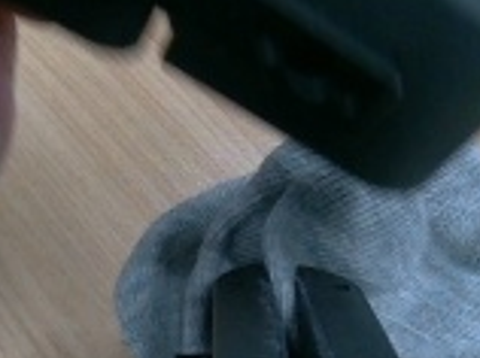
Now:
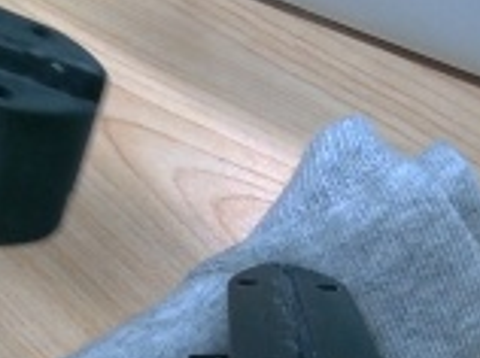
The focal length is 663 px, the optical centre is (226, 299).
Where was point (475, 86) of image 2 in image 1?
out of view
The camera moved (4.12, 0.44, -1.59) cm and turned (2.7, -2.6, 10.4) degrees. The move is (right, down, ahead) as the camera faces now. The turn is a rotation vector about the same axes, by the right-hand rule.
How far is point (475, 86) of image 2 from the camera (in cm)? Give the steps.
In image 1: out of view, so can't triangulate
Estimated depth ~ 17.1 cm
